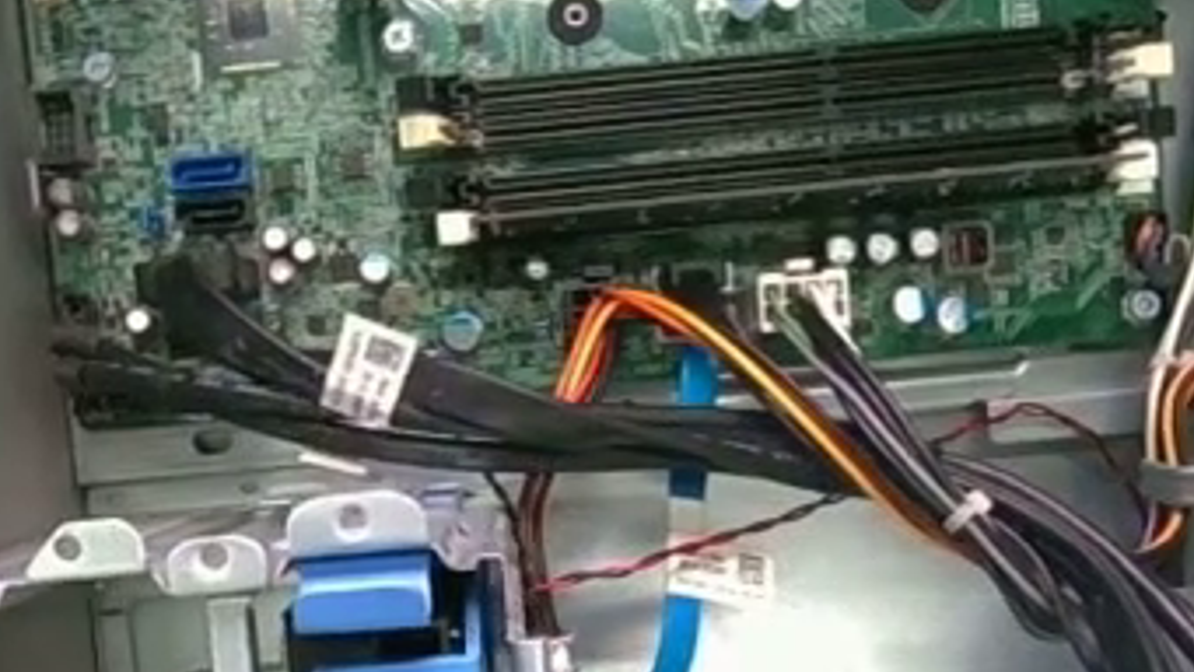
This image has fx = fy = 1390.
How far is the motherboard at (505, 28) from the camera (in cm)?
30.0
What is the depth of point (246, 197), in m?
0.303
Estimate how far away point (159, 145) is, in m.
0.307
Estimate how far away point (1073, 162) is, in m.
0.277
